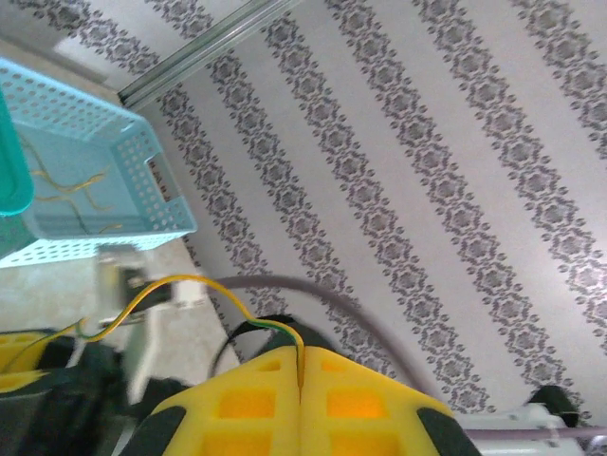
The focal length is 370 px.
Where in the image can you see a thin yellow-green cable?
[191,277]

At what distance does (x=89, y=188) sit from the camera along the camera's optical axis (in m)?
0.53

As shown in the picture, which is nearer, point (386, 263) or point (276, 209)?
point (386, 263)

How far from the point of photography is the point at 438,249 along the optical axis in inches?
26.59

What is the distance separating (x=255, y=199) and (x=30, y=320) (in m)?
0.46

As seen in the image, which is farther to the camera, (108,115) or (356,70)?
(356,70)

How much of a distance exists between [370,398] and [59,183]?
532 millimetres

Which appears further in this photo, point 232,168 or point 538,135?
point 232,168

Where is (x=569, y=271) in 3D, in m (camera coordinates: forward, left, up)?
(0.625, -0.461, -0.068)

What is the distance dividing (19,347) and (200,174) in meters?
0.61

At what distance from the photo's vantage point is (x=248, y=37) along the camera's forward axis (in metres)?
0.75

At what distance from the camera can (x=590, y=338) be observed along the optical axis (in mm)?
622

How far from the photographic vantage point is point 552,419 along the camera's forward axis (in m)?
0.31

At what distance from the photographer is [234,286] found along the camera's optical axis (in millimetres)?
773

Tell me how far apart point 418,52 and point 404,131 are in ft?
0.47

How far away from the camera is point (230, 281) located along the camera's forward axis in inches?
30.31

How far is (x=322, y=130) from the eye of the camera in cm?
72.0

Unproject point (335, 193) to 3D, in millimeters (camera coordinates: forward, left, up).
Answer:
(718, -73, 72)
